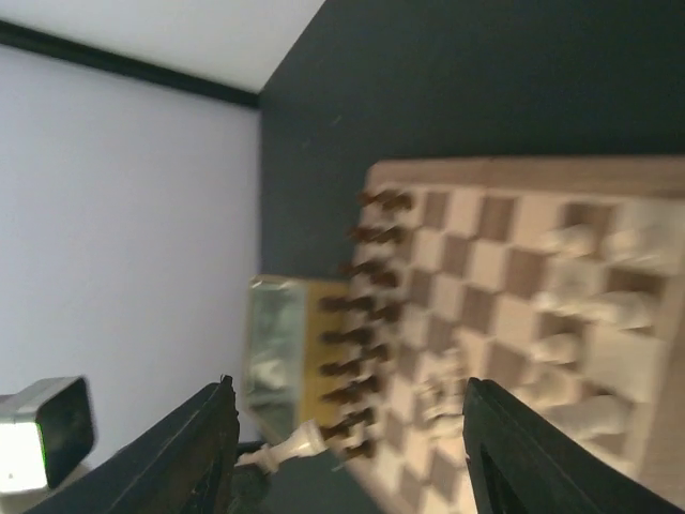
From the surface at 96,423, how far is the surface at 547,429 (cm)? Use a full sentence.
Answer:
The estimated distance from the surface at 547,429 to the surface at 96,423 is 72.6cm.
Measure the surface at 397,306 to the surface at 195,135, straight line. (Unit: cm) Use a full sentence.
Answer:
The segment joining the surface at 397,306 and the surface at 195,135 has a length of 60.6cm.
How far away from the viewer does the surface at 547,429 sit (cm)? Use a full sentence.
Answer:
The image puts the surface at 547,429 at a depth of 6.6cm.
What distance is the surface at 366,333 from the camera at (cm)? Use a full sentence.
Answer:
The surface at 366,333 has a depth from the camera of 38.2cm.
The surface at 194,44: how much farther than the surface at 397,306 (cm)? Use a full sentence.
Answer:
Seen from the camera, the surface at 194,44 lies further off than the surface at 397,306 by about 35.5cm.
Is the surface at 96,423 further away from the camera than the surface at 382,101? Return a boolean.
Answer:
True
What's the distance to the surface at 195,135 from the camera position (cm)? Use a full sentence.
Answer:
The estimated depth of the surface at 195,135 from the camera is 78.9cm.
